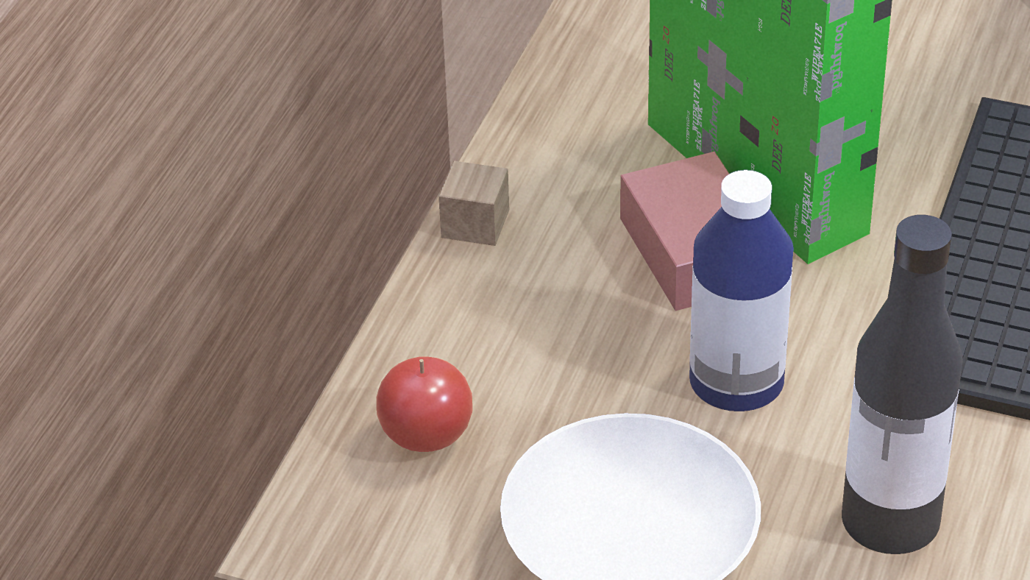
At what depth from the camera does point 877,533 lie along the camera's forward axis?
4.903 feet

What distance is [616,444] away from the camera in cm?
154.9

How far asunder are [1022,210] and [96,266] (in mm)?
628

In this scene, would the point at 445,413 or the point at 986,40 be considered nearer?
the point at 445,413

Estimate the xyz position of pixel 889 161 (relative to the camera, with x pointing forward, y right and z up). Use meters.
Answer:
(1.772, 0.266, 0.091)

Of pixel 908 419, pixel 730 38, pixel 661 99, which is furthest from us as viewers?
pixel 661 99

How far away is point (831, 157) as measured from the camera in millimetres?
1639

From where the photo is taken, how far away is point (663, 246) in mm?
1651

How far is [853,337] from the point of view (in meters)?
1.641

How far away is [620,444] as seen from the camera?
1549 mm

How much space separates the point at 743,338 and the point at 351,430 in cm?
25.6

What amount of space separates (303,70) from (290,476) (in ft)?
1.609

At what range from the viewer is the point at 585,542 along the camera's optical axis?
1.510 metres

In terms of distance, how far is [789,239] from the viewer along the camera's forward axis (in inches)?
60.60

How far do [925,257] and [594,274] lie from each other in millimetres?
372

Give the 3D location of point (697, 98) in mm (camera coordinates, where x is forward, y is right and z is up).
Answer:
(1731, 126, 133)

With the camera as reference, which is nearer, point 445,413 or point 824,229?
point 445,413
